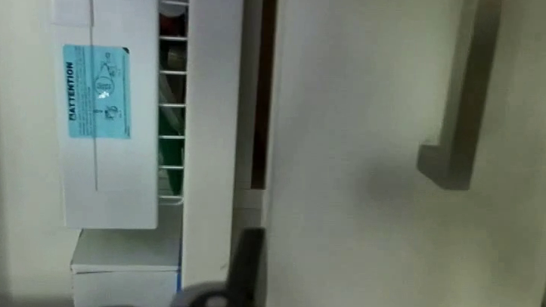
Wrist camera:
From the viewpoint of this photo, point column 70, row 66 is 57 cm away.
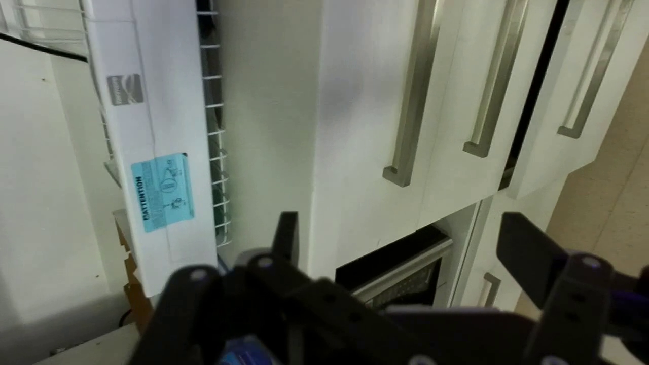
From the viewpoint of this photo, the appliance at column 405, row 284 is 73 cm away.
